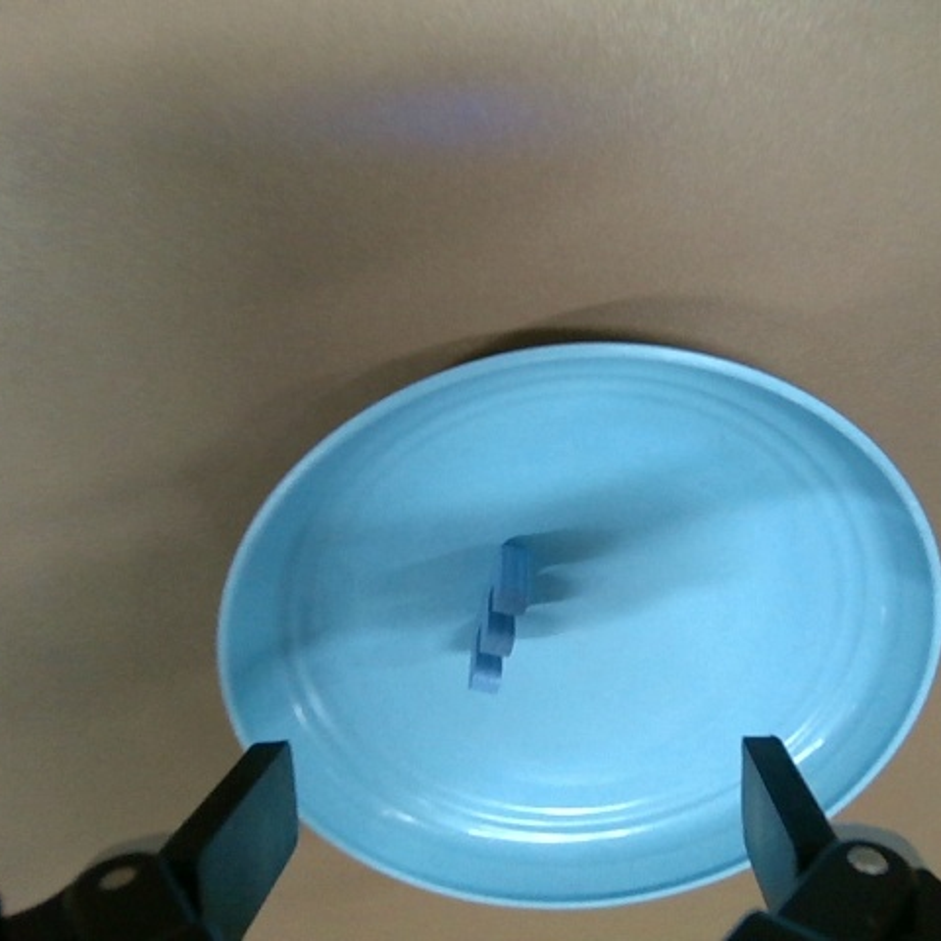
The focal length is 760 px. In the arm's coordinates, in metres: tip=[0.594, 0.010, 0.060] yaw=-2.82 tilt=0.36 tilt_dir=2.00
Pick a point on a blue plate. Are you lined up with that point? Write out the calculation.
Blue plate: at (730, 573)
Going straight down, the gripper lands at: (521, 630)
Error right in the picture: about 0.059 m
Error up in the picture: about 0.001 m
Picture right, in the arm's axes = (cos(yaw), sin(yaw)) = (cos(-2.82), sin(-2.82)) = (-0.949, -0.316)
Picture up, in the arm's axes = (-sin(yaw), cos(yaw)) = (0.316, -0.949)
Move = error right * picture right + error up * picture up = 0.059 * (-0.949, -0.316) + 0.001 * (0.316, -0.949) = (-0.056, -0.020) m
Goal = tip + move = (0.594, 0.010) + (-0.056, -0.020) = (0.538, -0.010) m
Distance to move = sqrt((-0.056)^2 + (-0.020)^2) = 0.059 m
Lined up (within 0.02 m)? 0.059 >= 0.02, so no
